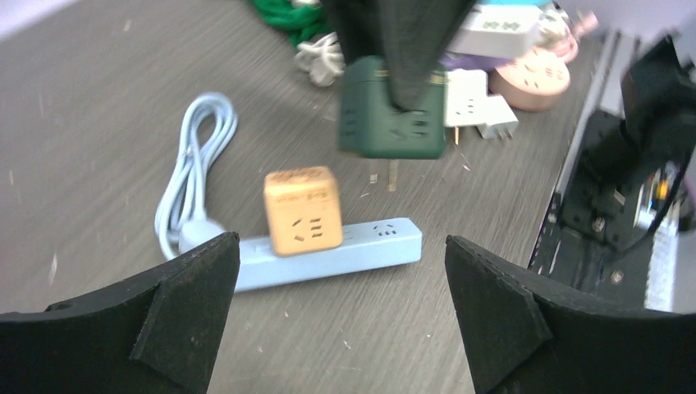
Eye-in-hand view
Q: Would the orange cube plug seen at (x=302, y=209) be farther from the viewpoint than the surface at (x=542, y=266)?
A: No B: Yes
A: A: No
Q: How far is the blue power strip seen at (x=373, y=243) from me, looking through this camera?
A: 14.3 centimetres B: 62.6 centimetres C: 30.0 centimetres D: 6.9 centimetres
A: C: 30.0 centimetres
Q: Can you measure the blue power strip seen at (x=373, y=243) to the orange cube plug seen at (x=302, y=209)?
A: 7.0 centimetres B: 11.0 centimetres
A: A: 7.0 centimetres
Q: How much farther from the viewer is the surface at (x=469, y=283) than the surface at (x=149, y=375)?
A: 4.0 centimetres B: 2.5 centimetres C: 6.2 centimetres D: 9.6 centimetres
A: A: 4.0 centimetres
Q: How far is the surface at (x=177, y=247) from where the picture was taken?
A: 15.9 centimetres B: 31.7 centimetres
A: B: 31.7 centimetres
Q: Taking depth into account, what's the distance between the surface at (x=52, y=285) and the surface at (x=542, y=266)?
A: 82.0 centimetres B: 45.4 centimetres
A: B: 45.4 centimetres
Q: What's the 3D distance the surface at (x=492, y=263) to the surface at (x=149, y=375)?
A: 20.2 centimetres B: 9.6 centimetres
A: B: 9.6 centimetres
